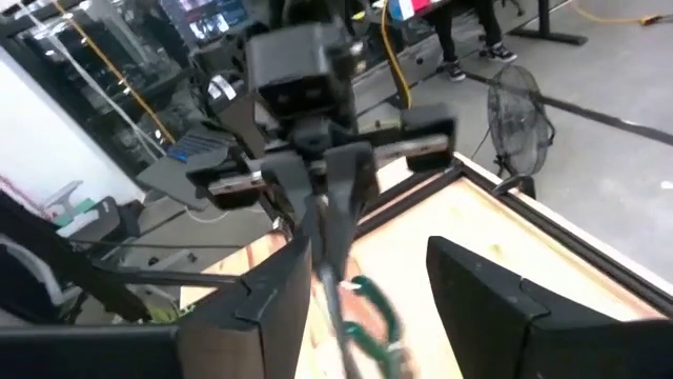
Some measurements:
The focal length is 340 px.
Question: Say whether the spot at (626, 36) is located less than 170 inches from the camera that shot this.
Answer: yes

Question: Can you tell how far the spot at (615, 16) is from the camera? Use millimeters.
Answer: 2703 millimeters

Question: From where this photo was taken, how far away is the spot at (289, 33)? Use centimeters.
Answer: 19.4 centimeters

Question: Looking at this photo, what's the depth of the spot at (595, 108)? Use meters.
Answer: 2.027 meters

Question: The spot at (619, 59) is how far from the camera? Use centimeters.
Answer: 229.4 centimeters

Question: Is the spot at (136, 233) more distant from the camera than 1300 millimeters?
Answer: yes

